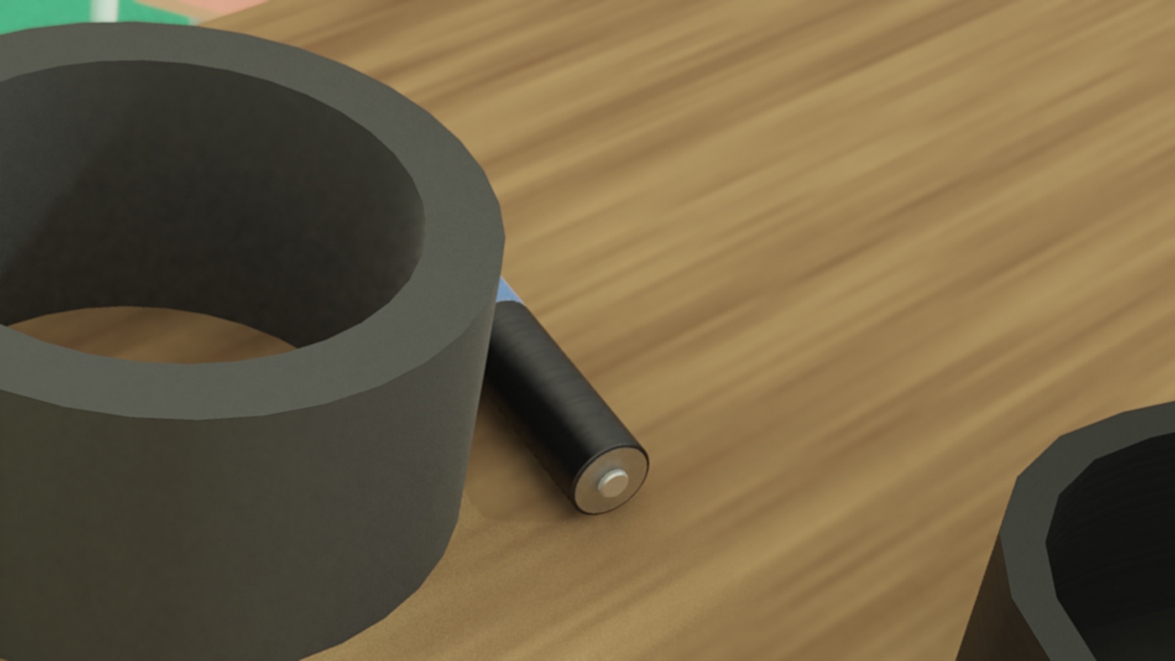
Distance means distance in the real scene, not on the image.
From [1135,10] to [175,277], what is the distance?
24.5 cm

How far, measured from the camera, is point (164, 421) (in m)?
0.342

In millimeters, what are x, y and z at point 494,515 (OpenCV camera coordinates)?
(-14, 29, 411)

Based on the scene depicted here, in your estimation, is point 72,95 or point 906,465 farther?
point 906,465

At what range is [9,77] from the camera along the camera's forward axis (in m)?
0.400

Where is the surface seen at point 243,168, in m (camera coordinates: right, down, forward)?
(-0.055, -0.026, 0.421)

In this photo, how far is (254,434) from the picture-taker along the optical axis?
1.138 ft

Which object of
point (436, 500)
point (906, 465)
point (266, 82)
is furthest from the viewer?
point (906, 465)

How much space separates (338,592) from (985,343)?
5.75 inches

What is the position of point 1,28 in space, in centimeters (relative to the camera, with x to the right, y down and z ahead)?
(-48.5, -25.0, 218.3)

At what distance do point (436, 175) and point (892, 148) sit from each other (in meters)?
0.146

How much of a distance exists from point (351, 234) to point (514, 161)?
0.081 meters

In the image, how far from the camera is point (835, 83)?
0.534 metres

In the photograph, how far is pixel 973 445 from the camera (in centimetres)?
44.5

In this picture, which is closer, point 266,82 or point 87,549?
point 87,549

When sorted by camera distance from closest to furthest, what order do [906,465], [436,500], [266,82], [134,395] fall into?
[134,395] < [436,500] < [266,82] < [906,465]

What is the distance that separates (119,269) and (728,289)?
10.8 cm

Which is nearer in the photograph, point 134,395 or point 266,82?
point 134,395

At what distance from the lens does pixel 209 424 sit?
1.127 ft

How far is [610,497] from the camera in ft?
1.355

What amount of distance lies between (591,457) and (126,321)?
0.277ft

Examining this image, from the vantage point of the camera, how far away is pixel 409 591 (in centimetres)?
39.2

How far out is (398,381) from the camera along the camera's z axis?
1.172 ft
